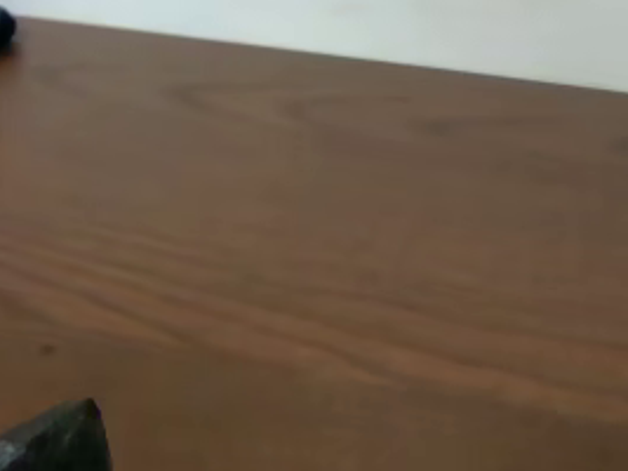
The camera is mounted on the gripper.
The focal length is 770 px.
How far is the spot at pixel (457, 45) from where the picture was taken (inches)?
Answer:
23.4
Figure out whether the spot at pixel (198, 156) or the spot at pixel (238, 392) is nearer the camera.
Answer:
spot at pixel (238, 392)
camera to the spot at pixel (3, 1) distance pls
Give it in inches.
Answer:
29.1
